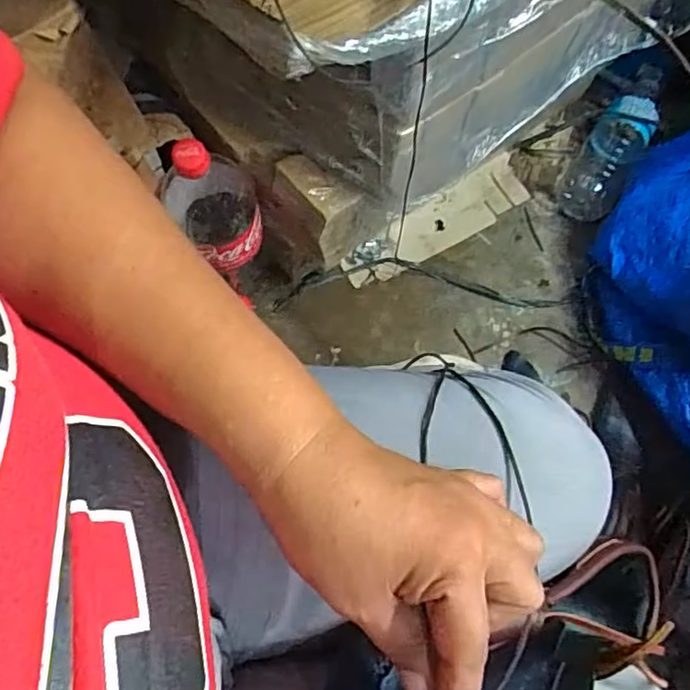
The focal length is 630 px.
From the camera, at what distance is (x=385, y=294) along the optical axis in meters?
0.835

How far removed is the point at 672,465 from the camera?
2.514 feet

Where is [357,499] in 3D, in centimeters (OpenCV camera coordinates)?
(0.5, 5.8, 23.7)

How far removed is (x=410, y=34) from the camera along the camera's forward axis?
17.45 inches

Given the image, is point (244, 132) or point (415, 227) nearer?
point (244, 132)

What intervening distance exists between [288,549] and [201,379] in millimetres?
74

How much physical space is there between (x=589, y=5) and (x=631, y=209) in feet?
0.868

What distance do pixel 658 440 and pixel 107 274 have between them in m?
0.723

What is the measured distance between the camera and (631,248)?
2.507 feet

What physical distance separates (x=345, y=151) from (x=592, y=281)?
405 millimetres

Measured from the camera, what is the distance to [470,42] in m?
0.487

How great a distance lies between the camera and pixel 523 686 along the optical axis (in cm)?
28.5

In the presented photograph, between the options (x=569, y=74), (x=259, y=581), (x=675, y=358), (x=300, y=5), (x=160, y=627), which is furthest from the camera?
(x=675, y=358)

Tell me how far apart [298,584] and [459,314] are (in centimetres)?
57.3

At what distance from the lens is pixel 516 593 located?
0.250m

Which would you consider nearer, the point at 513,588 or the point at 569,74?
the point at 513,588

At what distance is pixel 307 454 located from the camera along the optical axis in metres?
0.243

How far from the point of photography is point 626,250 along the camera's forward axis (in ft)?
2.521

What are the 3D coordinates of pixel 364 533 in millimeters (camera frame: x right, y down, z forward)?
(7, 69, 233)

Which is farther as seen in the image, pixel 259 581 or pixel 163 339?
pixel 259 581

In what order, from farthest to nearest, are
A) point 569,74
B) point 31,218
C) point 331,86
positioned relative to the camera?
point 569,74 → point 331,86 → point 31,218

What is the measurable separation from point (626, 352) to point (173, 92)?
1.926ft

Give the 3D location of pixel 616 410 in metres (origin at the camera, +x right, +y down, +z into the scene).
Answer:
(0.320, 0.077, 0.745)
